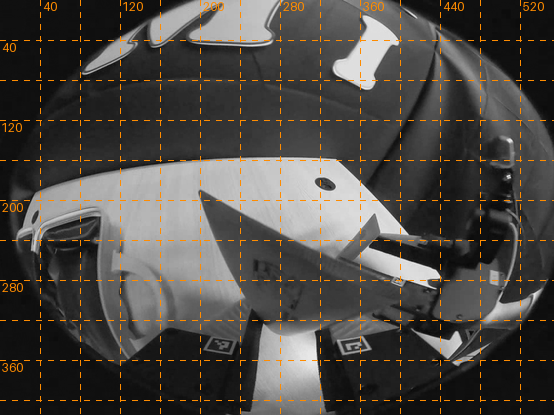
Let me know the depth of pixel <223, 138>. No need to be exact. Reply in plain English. Close to 37 centimetres.
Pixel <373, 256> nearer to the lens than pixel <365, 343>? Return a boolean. False
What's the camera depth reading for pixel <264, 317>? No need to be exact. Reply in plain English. Approximately 9 centimetres.
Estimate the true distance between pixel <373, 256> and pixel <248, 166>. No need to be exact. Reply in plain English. I'd say 36 centimetres.
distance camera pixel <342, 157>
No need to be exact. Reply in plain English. The camera is 55 centimetres from pixel <342, 157>.
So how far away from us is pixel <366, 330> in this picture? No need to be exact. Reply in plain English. Somewhere near 7 centimetres.
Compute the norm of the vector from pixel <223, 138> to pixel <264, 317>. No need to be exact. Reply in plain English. They're about 38 centimetres apart.
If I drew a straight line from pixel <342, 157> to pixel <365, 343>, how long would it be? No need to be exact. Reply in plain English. Straight line: 58 centimetres.
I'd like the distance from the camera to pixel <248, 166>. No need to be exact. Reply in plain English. Roughly 43 centimetres.
